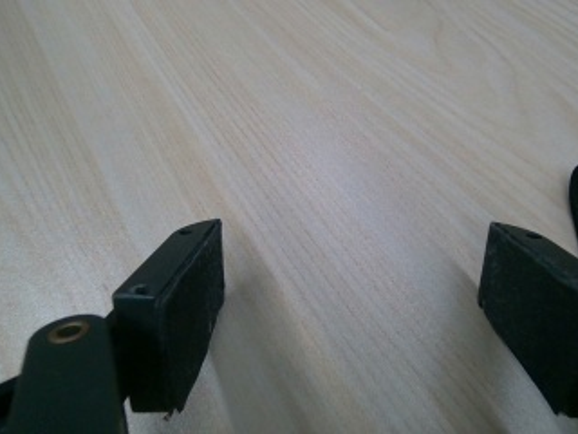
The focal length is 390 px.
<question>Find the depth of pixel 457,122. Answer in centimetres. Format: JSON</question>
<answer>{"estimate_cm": 13.3}</answer>
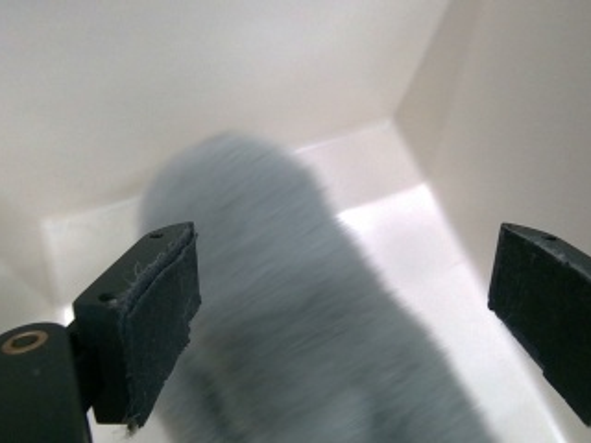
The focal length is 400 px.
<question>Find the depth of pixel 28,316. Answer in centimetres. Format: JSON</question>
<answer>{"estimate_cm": 18.6}</answer>
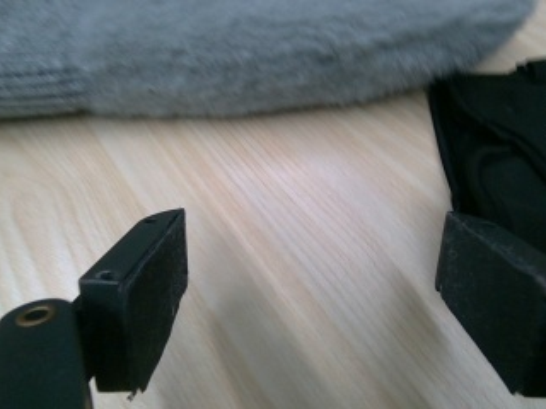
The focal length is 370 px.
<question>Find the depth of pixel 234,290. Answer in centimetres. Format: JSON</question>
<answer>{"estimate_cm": 11.8}</answer>
